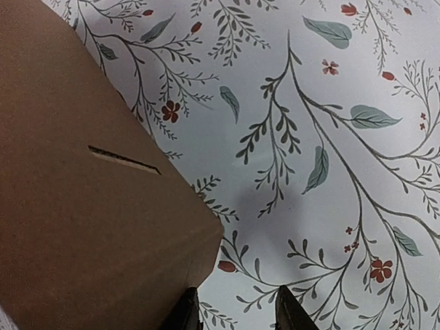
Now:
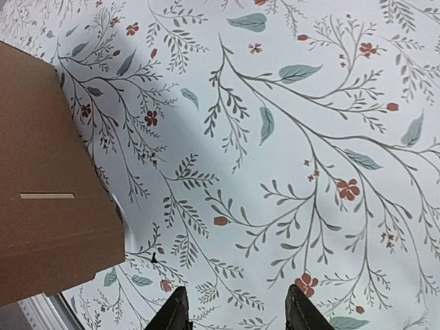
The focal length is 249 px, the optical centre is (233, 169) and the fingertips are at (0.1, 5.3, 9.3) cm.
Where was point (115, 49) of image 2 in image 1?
[147, 8]
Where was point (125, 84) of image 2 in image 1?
[148, 55]
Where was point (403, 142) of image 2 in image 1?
out of view
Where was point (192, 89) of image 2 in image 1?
[235, 92]
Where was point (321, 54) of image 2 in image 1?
[402, 105]
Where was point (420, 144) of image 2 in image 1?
out of view
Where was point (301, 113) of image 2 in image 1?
[362, 170]
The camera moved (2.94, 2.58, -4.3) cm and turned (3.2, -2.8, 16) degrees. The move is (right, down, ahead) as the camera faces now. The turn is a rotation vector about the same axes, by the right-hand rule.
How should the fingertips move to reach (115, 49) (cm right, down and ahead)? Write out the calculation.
Same point in image 1: (147, 8)
Lens distortion: too large to triangulate
Estimated depth ≈ 21.4 cm
Right of the camera ≈ -12.1 cm
Down from the camera ≈ -12.2 cm
Offset = (right, down, depth) - fingertips = (-12.1, -12.2, 21.4) - (0.1, 5.3, 9.3) = (-12.2, -17.5, 12.1) cm
Between the fingers? no
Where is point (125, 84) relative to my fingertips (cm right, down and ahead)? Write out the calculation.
Same point in image 1: (148, 55)
Lens distortion: too large to triangulate
Estimated depth ≈ 20.8 cm
Right of the camera ≈ -10.1 cm
Down from the camera ≈ -7.9 cm
Offset = (right, down, depth) - fingertips = (-10.1, -7.9, 20.8) - (0.1, 5.3, 9.3) = (-10.2, -13.2, 11.5) cm
Between the fingers? no
